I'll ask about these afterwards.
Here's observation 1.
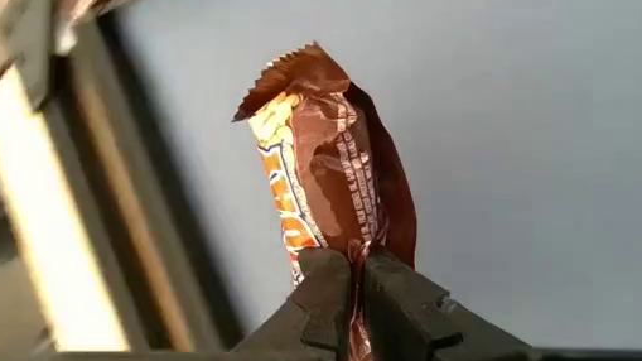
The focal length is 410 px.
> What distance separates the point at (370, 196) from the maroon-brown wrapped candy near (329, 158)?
12 mm
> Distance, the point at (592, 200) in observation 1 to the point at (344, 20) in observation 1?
96 mm
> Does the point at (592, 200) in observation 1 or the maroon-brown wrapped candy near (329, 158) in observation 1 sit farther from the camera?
the point at (592, 200) in observation 1
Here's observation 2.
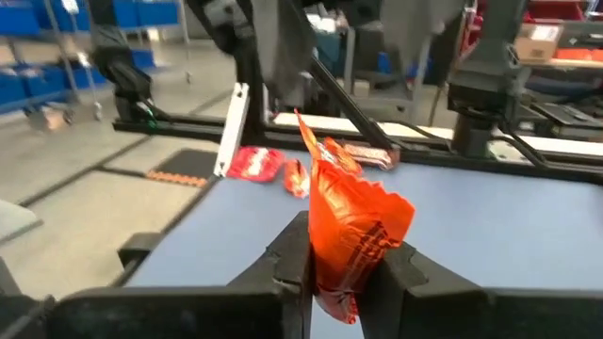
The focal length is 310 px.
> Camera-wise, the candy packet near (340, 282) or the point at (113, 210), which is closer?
the candy packet near (340, 282)
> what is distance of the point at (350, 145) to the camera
494 mm
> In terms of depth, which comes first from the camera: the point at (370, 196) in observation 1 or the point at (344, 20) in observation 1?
the point at (370, 196) in observation 1
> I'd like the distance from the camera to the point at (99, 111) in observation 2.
3129 mm
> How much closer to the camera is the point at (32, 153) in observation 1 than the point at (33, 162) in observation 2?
2004 mm
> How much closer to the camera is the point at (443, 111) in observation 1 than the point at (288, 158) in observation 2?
355 mm
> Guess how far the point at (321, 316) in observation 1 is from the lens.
67 mm
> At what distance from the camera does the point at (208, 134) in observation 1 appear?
183 mm
